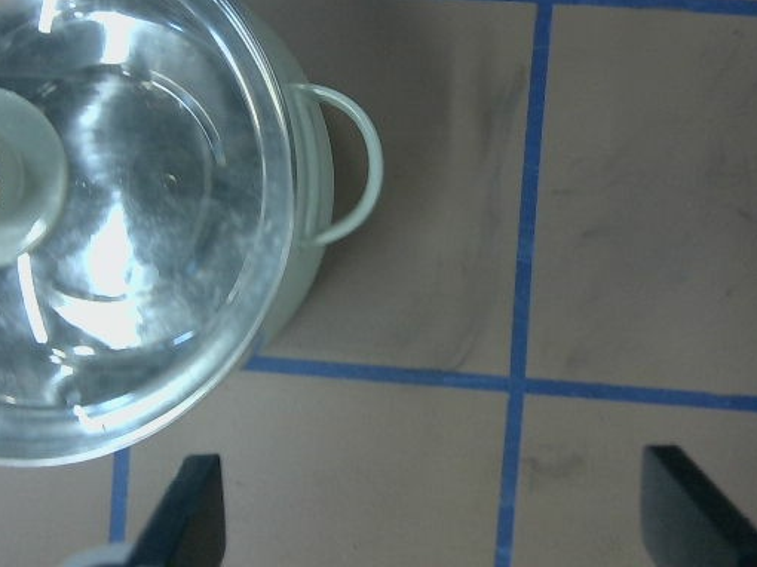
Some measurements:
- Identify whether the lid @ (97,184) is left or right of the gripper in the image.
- It's left for the lid @ (97,184).
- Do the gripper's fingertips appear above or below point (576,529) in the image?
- The gripper's fingertips appear above point (576,529) in the image.
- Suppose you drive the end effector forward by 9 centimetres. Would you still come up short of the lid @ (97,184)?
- yep
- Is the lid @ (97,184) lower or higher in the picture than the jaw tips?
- In the picture, the lid @ (97,184) appears higher than the jaw tips.
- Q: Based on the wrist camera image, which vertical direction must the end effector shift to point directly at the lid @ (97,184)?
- It's up.
